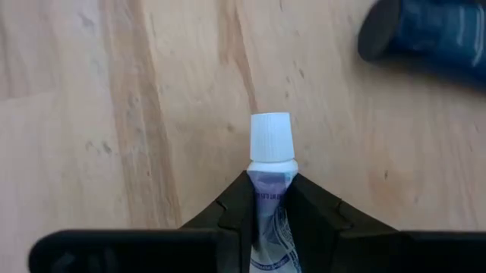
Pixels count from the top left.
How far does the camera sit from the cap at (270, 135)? about 92 millimeters
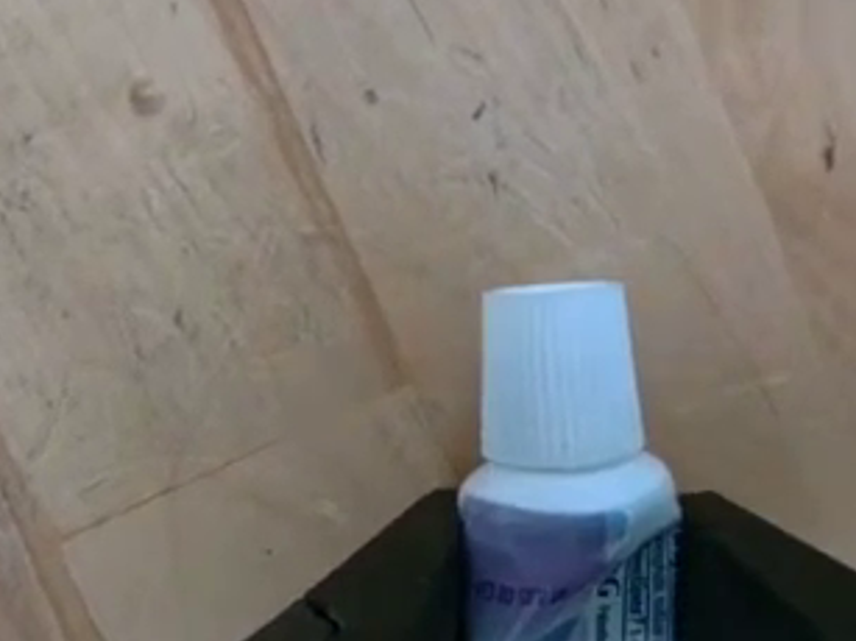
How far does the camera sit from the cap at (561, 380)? about 89 millimeters
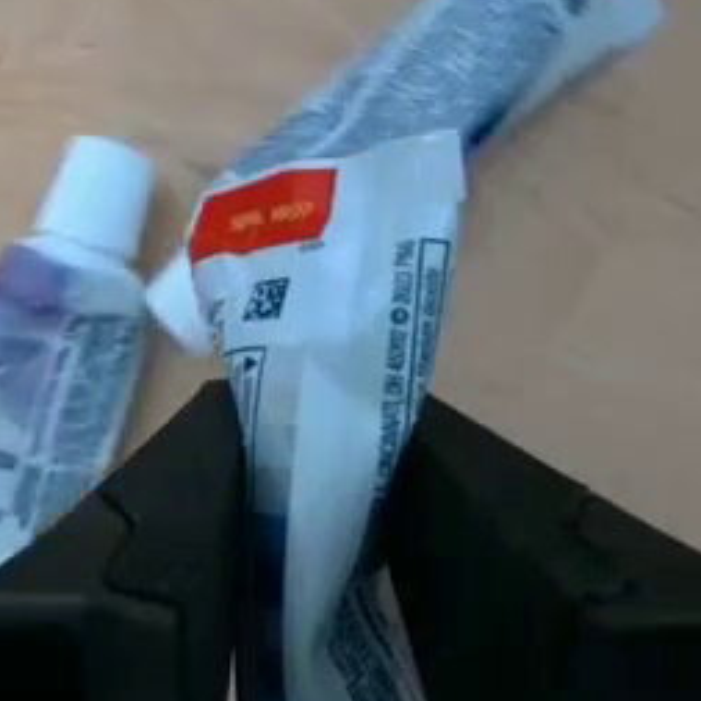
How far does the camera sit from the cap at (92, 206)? about 157 millimeters
